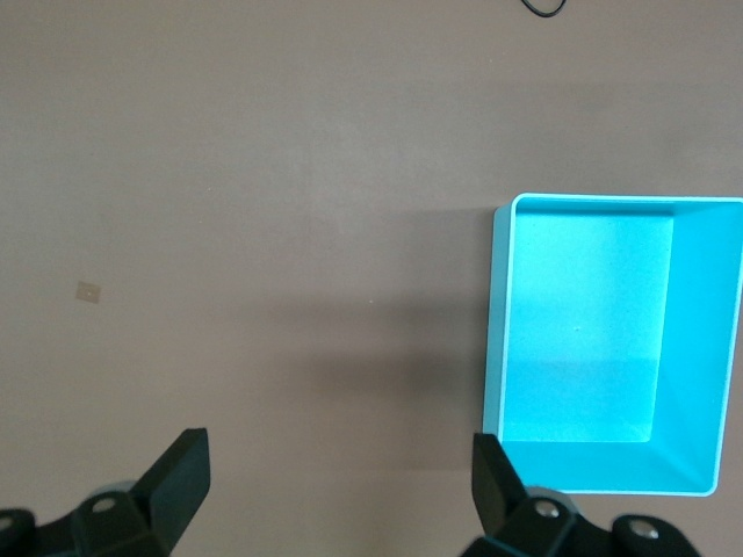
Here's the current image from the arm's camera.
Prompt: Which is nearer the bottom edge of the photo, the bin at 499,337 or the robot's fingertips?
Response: the robot's fingertips

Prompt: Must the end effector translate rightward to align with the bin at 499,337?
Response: yep

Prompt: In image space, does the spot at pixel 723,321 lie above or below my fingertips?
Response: above

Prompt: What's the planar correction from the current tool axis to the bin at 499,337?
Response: 15.0 cm right, then 4.0 cm down

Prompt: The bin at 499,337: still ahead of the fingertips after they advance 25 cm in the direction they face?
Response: yep

